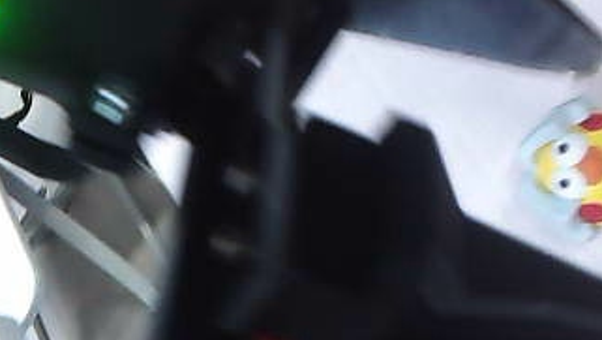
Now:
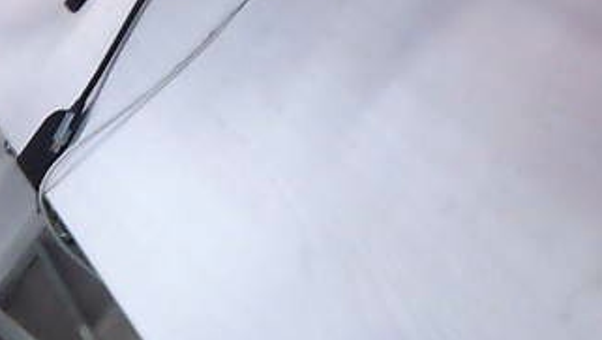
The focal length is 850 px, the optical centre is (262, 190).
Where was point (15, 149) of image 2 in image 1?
hidden
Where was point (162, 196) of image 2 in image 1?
hidden
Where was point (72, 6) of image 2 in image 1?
out of view
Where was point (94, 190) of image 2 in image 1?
hidden
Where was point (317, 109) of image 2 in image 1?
out of view
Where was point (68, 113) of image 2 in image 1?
out of view
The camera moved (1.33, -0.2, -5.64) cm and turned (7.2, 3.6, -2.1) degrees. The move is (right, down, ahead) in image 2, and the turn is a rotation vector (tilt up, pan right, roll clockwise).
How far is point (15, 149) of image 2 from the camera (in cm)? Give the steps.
Same point in image 1: hidden, so can't triangulate
Estimated depth ≈ 59.8 cm
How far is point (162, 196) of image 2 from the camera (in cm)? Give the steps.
Same point in image 1: hidden, so can't triangulate
Estimated depth ≈ 46.7 cm
